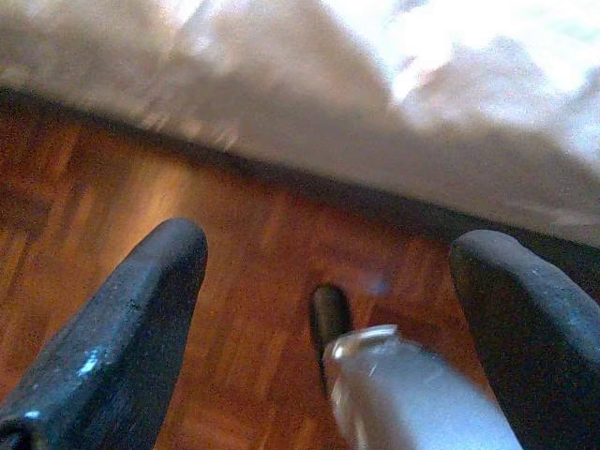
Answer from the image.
* **the surface at [217, 51] z distance from camera:** 0.250 meters.
* **estimated 3D distance, the surface at [324, 75] to the surface at [457, 157]:** 0.108 meters.
* **distance the surface at [252, 396] to the surface at [217, 51]:** 0.573 meters.
* **farther target (the surface at [457, 157], the surface at [566, 409]):** The surface at [457, 157].
* **farther from viewpoint the surface at [533, 17] vs the surface at [252, 396]:** The surface at [252, 396].
